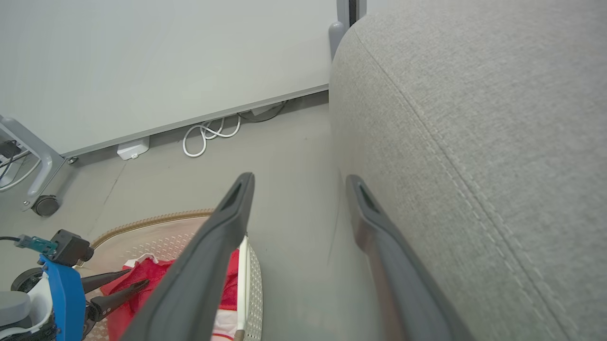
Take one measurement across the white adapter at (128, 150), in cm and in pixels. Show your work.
Actual size ≈ 10.2 cm
Opposite edges: (117, 153), (149, 145)
Size in pixels = sqrt((149 - 117)^2 + (153 - 145)^2) = 33 px
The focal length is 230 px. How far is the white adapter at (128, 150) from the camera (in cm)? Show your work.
Distance = focal length * actual size / size in pixels = 230 * 10.2 / 33 = 71.1 cm
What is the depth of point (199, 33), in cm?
54.9
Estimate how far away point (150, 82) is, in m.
0.613
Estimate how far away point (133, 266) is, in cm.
37.8
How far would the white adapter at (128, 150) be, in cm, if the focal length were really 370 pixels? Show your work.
Distance = focal length * actual size / size in pixels = 370 * 10.2 / 33 = 114.4 cm
